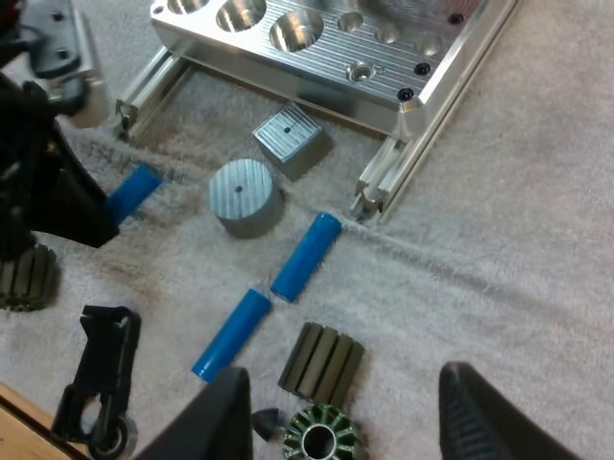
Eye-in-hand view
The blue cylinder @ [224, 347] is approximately 0.017 m in width.
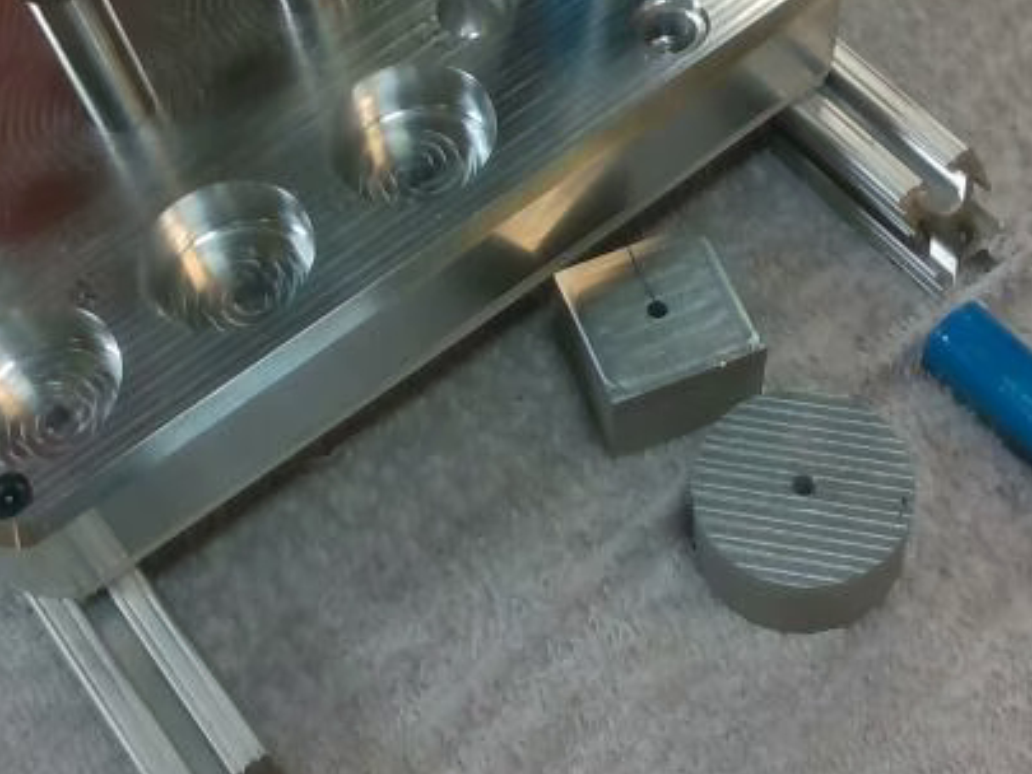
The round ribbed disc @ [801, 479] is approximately 0.047 m in width.
